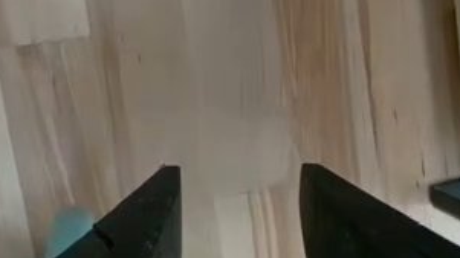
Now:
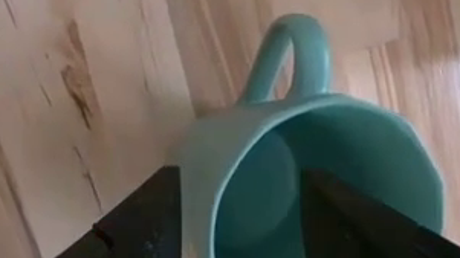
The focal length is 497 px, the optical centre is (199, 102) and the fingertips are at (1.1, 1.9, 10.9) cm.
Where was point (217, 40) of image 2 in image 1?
[65, 175]
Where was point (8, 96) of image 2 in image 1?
out of view
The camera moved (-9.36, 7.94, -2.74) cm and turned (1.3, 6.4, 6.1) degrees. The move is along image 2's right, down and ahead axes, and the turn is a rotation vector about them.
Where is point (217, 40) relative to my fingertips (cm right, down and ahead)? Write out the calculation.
In image 1: (65, 175)
Lens distortion: small
Without the rotation = (65, 175) rotated by (-1.3, -6.4, -6.1) degrees = (12, 207)
Disparity in x = 12 - 217 = -205 px
Pixels from centre = 12 - 199 = -187 px
Depth = (focal length * move right - pixels from centre * move ahead) / disparity = (497 * (-9.36) - (-187) * (-2.74)) / (-205) = (-4651.92 - 512.38) / (-205) = -5164.3 / (-205) = 25.2 cm
Right of the camera = (x - centre x) * depth / focal length = (217 - 199) * 25.2 / 497 = 0.9 cm
Down from the camera = (y - centre y) * depth / focal length = (40 - 102) * 25.2 / 497 = -3.1 cm
Offset = (right, down, depth) - fingertips = (0.9, -3.1, 25.2) - (1.1, 1.9, 10.9) = (-0.2, -5.0, 14.3) cm
Between the fingers? no
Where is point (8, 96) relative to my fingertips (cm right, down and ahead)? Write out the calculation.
In image 1: out of view, so can't triangulate
Depth: about 22.4 cm
Right of the camera = (x - centre x) * depth / focal length = (8 - 199) * 22.4 / 497 = -8.6 cm
Down from the camera = (y - centre y) * depth / focal length = (96 - 102) * 22.4 / 497 = -0.3 cm
Offset = (right, down, depth) - fingertips = (-8.6, -0.3, 22.4) - (1.1, 1.9, 10.9) = (-9.7, -2.2, 11.5) cm
Between the fingers? no
